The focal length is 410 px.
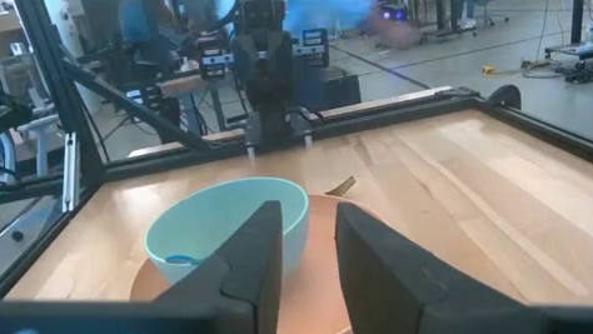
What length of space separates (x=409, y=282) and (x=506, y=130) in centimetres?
67.3

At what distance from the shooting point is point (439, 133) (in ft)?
2.304

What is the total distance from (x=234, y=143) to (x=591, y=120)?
270.0cm

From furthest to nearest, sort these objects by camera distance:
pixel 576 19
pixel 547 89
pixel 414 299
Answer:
1. pixel 576 19
2. pixel 547 89
3. pixel 414 299

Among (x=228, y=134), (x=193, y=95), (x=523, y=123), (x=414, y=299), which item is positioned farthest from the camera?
(x=193, y=95)

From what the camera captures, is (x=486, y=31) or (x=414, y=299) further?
(x=486, y=31)

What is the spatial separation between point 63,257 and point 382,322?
0.566 metres

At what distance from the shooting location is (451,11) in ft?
15.744

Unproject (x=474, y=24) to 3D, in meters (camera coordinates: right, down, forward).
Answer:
(2.075, -1.668, 4.886)

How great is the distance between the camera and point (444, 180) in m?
0.539

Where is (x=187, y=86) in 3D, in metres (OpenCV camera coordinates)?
(-0.569, -0.414, 2.075)

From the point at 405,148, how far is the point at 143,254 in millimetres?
429

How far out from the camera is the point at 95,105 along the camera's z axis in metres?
0.777

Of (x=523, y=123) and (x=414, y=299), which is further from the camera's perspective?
(x=523, y=123)

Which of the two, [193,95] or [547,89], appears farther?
[547,89]

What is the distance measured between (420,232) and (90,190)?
1.965ft

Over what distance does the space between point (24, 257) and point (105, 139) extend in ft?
1.091

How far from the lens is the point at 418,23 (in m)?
4.807

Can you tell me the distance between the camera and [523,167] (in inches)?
21.10

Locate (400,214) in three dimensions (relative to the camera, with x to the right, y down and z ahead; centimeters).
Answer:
(12.0, 5.5, 48.0)

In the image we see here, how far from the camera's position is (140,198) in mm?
673

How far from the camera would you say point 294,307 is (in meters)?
0.355

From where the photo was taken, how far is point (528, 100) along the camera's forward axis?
10.601 ft
